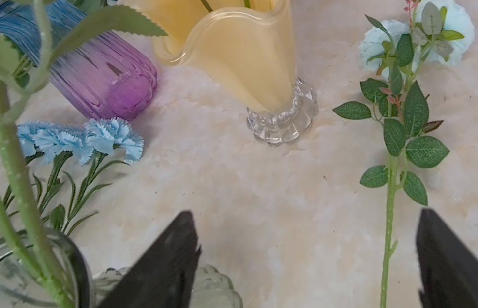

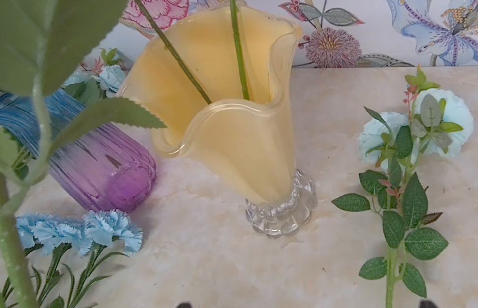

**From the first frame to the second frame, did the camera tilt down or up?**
up

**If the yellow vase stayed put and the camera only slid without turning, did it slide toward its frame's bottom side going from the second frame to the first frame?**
yes

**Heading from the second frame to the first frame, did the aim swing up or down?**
down

